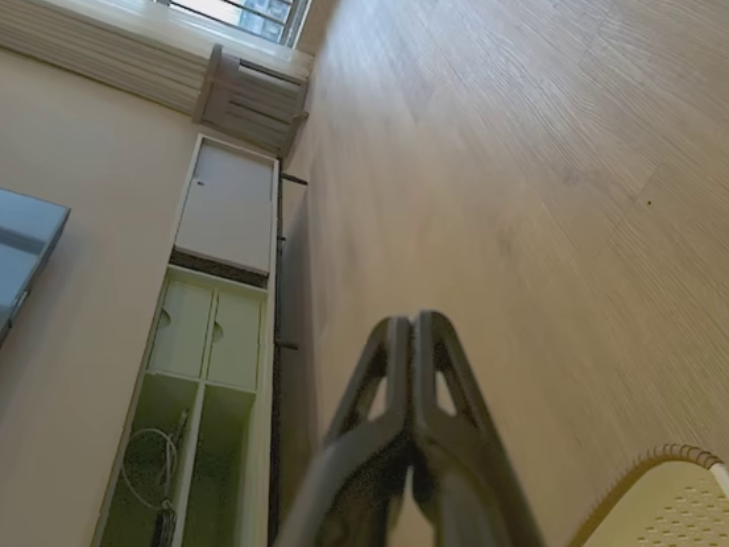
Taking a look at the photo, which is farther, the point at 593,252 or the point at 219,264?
the point at 219,264

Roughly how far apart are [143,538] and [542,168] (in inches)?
48.74

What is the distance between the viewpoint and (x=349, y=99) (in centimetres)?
258.2

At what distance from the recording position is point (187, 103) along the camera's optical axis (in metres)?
3.69

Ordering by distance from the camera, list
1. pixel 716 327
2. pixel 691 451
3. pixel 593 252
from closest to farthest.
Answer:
pixel 691 451 → pixel 716 327 → pixel 593 252

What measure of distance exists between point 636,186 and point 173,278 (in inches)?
59.65

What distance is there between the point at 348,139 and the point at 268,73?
135.2cm

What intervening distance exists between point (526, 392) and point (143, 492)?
1.12 m

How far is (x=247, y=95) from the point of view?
3.47 metres

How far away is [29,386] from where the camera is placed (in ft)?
6.30

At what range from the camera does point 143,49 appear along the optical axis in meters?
3.61

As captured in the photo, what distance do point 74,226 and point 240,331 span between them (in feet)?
3.55

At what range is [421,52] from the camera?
1813 millimetres

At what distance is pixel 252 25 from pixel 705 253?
12.669 feet

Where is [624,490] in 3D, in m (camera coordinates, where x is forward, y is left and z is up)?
(0.494, -0.196, -0.164)

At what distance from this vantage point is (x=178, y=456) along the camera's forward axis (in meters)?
1.64

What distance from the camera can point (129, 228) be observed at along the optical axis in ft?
8.81

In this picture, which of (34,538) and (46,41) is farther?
(46,41)

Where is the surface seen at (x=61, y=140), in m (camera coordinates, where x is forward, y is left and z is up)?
(3.105, 1.413, 0.624)

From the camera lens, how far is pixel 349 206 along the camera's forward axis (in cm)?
212.4

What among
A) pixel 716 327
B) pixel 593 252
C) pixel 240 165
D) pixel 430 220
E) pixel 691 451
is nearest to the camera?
pixel 691 451

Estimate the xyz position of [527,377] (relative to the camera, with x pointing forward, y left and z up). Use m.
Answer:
(0.919, -0.230, -0.147)

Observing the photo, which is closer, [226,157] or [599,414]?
[599,414]
